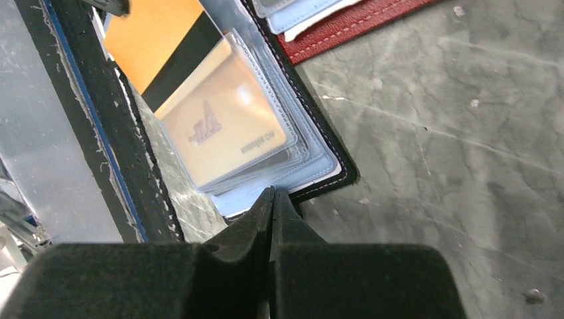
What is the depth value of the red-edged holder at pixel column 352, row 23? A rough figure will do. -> About 4 inches
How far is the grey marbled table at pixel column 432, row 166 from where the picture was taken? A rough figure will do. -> About 4 inches
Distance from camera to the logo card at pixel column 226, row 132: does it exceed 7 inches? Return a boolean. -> False
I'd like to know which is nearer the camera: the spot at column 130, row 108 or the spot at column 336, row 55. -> The spot at column 336, row 55
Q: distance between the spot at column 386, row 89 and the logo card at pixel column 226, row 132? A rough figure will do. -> About 3 inches
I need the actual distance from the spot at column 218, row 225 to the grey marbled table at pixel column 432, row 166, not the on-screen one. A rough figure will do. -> About 6 inches
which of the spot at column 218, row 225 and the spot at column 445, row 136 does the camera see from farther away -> The spot at column 218, row 225
